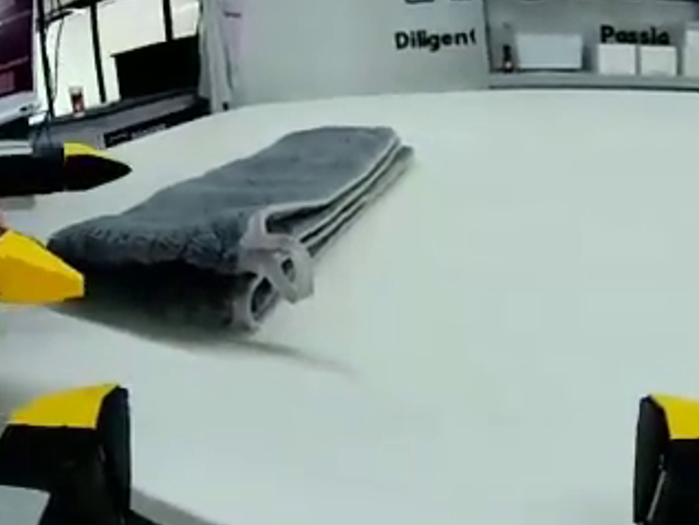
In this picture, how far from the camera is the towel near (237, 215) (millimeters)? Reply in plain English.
In this image, the depth of the towel near (237, 215) is roughly 226 mm.

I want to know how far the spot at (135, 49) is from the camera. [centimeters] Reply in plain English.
Looking through the camera, the spot at (135, 49) is about 366.7 cm away.

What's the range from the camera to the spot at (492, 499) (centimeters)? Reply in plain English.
Looking through the camera, the spot at (492, 499) is about 12.8 cm away.

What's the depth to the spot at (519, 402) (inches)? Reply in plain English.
The spot at (519, 402) is at a depth of 6.5 in.

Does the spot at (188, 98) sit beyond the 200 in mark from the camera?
No

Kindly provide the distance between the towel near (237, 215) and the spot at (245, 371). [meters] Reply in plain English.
A string stretched from the towel near (237, 215) to the spot at (245, 371) would measure 0.077 m.

